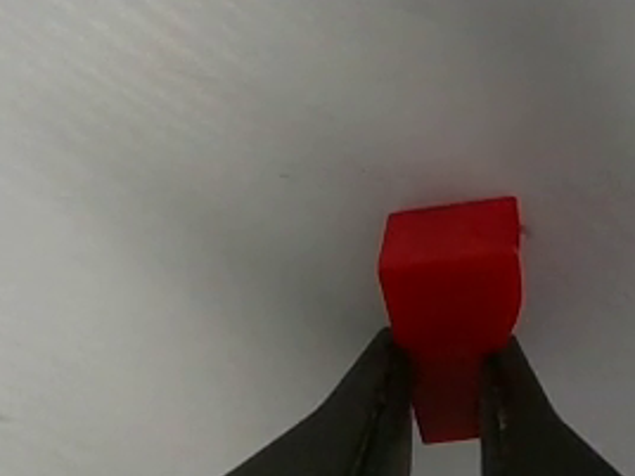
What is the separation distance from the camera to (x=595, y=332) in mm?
141

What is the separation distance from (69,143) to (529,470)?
0.281 ft

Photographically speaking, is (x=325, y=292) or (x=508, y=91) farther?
(x=325, y=292)

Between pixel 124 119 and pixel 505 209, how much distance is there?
0.056 metres

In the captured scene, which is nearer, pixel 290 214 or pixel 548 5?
pixel 548 5

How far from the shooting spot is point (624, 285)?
13.6 centimetres

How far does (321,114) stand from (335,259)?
2.4 cm

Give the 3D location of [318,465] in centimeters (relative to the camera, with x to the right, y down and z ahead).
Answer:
(0.0, 2.2, 9.2)

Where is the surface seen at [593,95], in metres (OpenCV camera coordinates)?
(0.037, -0.019, 0.123)

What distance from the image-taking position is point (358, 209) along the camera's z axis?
0.454 feet

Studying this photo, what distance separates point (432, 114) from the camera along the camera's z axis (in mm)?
129

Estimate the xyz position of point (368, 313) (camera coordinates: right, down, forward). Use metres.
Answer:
(0.008, 0.012, 0.147)

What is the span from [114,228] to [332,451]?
0.214 ft

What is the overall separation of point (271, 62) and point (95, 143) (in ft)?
0.097

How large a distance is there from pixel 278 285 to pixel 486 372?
3.9 cm

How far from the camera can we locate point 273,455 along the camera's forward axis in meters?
0.097

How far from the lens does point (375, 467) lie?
94 millimetres

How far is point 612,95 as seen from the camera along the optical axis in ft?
0.400

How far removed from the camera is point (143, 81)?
0.443 ft

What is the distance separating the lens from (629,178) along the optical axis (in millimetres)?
127
